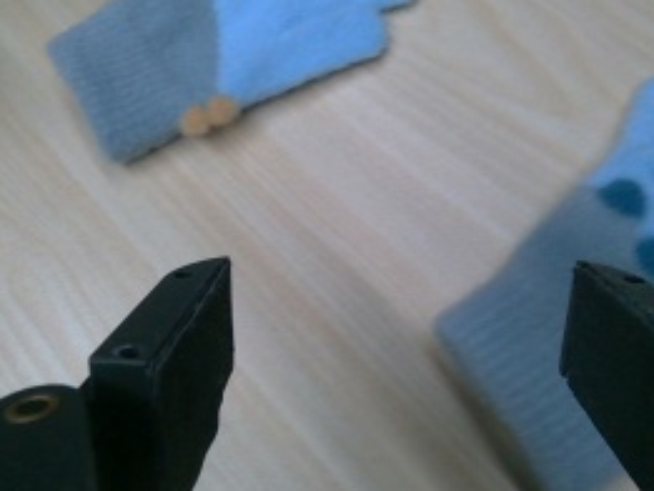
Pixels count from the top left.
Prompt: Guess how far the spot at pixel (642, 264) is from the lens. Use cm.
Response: 13.9

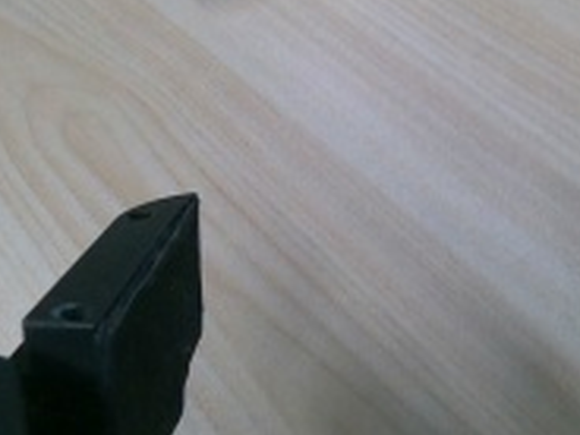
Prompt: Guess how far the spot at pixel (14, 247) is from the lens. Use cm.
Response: 15.2

